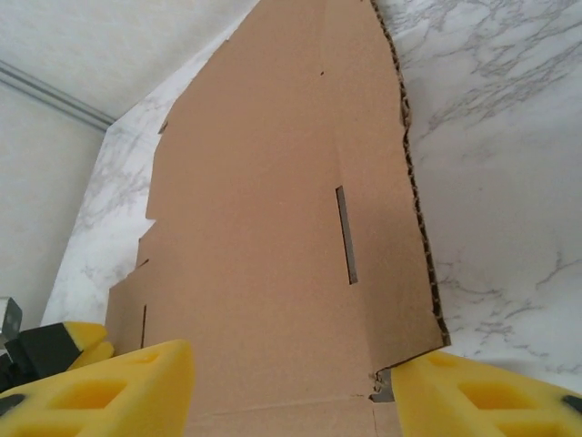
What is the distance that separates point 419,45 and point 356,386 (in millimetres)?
218

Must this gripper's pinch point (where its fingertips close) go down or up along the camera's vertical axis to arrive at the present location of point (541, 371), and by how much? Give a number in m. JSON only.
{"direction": "down", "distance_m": 0.023}

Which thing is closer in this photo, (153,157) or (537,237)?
(537,237)

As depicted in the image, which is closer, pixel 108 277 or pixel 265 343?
pixel 265 343

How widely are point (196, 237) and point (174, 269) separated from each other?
47mm

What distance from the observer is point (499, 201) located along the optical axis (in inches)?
6.78

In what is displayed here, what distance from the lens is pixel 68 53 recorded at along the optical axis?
0.633 meters

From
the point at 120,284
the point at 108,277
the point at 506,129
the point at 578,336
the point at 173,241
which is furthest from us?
the point at 108,277

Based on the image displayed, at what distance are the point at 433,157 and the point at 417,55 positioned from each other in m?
0.082

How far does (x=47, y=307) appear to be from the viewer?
659 millimetres

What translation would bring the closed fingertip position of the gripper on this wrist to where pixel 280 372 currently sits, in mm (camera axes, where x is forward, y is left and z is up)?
(125, 7, -56)

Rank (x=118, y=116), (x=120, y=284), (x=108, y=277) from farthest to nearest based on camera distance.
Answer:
(x=118, y=116) → (x=108, y=277) → (x=120, y=284)

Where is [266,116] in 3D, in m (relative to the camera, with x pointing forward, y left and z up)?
(0.312, 0.021, 0.091)

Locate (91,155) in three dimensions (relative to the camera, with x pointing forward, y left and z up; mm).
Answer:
(804, 451, 150)

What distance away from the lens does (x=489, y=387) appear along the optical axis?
70mm

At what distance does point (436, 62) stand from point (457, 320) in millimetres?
159

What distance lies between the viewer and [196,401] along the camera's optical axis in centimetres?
27.4

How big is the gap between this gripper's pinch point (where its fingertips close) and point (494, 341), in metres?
0.109

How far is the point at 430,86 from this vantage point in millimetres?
222

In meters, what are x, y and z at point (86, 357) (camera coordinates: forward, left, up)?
(0.341, 0.196, -0.130)

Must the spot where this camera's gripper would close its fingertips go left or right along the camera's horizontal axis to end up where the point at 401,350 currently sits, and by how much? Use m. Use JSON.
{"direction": "right", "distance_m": 0.026}

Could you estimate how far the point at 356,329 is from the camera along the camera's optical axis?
190 mm

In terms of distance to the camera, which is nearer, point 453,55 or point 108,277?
point 453,55

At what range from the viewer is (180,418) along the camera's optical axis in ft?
0.280

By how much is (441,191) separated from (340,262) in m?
0.068

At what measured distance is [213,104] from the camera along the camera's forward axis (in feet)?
1.364

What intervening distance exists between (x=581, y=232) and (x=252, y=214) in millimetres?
207
